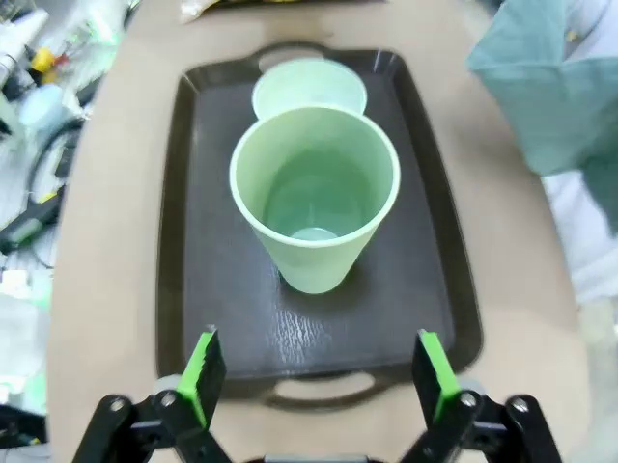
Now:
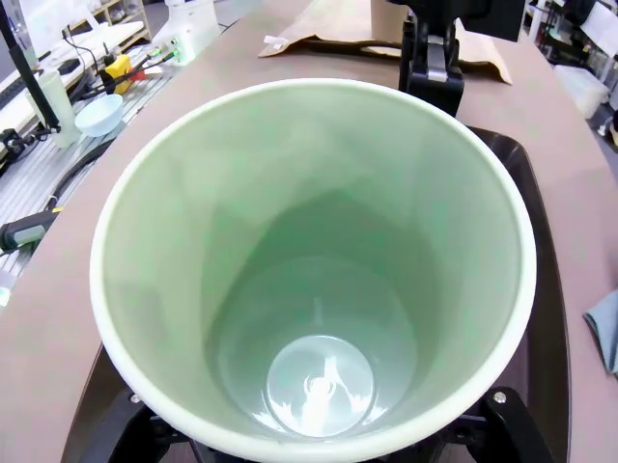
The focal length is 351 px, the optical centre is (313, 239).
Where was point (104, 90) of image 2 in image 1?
[34, 84]
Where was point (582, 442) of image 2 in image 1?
[479, 242]
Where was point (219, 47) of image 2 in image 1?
[141, 22]
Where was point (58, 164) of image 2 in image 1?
[19, 164]
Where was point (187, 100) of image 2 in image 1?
[135, 75]
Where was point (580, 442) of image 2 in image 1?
[477, 242]
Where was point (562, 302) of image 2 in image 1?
[437, 154]
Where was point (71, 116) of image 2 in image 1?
[15, 117]
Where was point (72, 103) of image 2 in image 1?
[11, 105]
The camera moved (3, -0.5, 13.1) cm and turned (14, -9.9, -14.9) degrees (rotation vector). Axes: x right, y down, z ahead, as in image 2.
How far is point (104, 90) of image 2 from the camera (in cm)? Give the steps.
Match in image 1: (34, 84)
Lens distortion: too large to triangulate
Depth by eye ≈ 68.0 cm
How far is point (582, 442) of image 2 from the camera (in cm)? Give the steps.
Match in image 1: (479, 242)
Lens distortion: too large to triangulate
Depth by eye ≈ 15.1 cm
